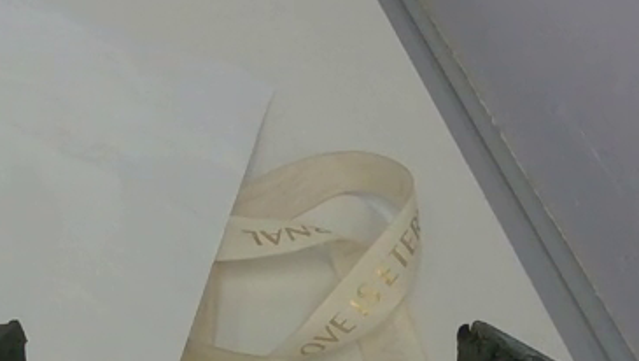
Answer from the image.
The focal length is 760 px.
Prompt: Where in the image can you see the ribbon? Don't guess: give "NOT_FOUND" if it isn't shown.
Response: 314,337

